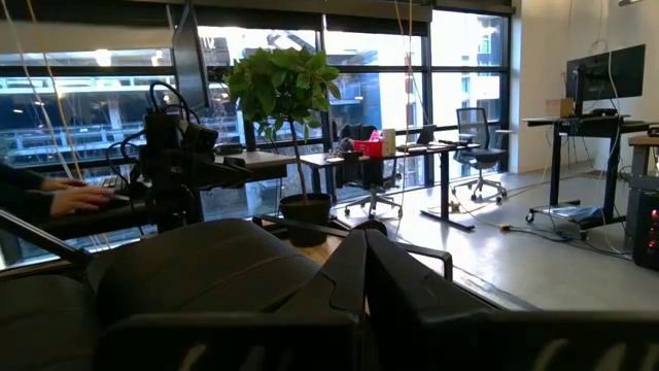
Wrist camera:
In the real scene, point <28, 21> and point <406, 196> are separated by 4.12 m, point to point.
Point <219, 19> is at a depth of 3.47 m.
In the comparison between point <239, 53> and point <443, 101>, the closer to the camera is point <239, 53>.
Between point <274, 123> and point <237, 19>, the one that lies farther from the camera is point <237, 19>.
